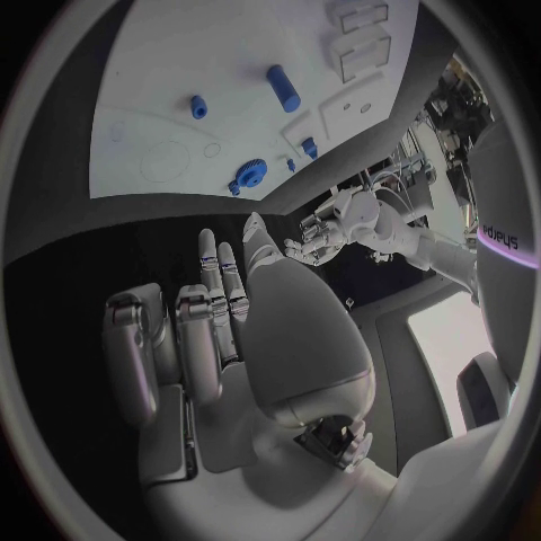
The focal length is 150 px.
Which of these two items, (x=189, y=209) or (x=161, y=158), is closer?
(x=161, y=158)

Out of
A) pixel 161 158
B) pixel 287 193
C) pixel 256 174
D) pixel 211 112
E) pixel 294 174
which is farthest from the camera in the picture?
pixel 287 193

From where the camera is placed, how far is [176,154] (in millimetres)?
141

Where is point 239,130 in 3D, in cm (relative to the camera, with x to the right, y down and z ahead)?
(-3.2, -13.7, 15.5)

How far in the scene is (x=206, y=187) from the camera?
24.0 cm

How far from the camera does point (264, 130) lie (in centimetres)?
17.4

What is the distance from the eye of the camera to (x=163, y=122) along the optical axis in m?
0.095

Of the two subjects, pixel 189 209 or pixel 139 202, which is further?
pixel 189 209

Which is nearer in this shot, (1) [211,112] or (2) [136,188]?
(1) [211,112]

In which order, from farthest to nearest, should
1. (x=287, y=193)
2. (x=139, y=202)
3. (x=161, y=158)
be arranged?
(x=287, y=193)
(x=139, y=202)
(x=161, y=158)

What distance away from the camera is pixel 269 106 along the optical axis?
136mm

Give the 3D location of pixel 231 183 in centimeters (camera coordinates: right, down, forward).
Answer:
(-6.4, -13.0, 26.2)

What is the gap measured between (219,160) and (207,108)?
9.0 centimetres

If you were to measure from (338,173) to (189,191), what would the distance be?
0.518 metres

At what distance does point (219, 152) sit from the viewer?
0.178 m

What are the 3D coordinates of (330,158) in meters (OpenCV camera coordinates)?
(0.180, -0.249, 0.357)

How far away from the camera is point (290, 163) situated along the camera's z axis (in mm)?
256

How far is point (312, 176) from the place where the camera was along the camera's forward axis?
43.8 centimetres

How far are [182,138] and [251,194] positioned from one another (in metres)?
0.247

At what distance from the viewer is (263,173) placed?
0.866 ft

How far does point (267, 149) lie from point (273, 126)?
0.046m

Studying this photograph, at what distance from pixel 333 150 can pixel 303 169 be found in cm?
8.9

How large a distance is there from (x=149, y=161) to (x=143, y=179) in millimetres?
27
